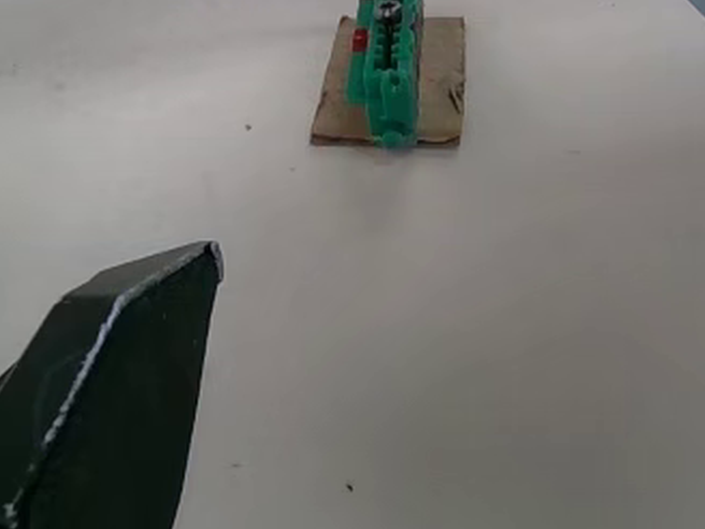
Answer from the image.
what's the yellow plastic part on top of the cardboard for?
The plastic part on the cardboard is green, not yellow, and its purpose isn't clear from the photo.
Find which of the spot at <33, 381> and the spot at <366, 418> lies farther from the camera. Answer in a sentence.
The more distant is the spot at <366, 418>.
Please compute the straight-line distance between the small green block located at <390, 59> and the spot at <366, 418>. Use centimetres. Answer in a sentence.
It's about 7cm.
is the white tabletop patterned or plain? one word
Plain
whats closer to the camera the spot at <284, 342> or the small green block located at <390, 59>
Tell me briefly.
The spot at <284, 342>, it seems.
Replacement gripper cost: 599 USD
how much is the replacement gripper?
The replacement gripper costs 599 USD.
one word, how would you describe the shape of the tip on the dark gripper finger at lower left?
Pointed
